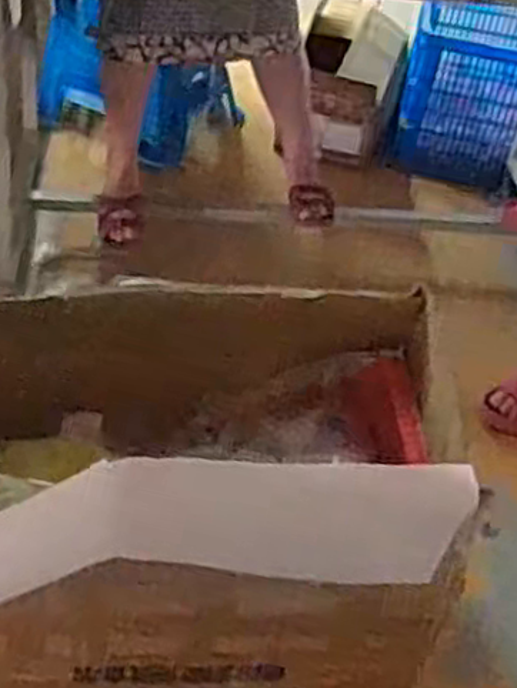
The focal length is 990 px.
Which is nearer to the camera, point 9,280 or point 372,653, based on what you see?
point 372,653

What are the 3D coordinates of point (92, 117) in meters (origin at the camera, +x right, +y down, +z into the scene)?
(-0.436, -0.592, 2.553)

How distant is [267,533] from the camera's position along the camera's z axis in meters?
1.020

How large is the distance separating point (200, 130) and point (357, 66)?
16.58 inches

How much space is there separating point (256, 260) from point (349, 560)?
141.6 cm

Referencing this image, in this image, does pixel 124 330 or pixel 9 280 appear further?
pixel 9 280

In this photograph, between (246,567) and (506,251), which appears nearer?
(246,567)

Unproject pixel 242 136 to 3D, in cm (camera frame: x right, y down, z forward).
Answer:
(-4.4, -54.8, 259.7)

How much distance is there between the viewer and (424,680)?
131.6cm

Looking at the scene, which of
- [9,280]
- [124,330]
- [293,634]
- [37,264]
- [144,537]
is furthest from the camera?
[37,264]

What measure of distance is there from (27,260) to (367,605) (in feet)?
3.888

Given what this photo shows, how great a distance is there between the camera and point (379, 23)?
2.693 meters

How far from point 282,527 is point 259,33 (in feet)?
4.213

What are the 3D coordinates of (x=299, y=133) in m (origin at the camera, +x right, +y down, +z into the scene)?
(0.087, -0.456, 2.139)

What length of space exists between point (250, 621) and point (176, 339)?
408 millimetres

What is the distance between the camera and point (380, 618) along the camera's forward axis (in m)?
1.224

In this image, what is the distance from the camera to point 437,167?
2498 millimetres

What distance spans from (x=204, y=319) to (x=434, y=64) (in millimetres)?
1314

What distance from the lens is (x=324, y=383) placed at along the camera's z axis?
56.03 inches

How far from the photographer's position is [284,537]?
1028 mm

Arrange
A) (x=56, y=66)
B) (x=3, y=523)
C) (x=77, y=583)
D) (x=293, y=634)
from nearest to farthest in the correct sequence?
1. (x=3, y=523)
2. (x=77, y=583)
3. (x=293, y=634)
4. (x=56, y=66)

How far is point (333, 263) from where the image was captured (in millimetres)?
2308

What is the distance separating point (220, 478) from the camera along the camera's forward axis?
973 mm
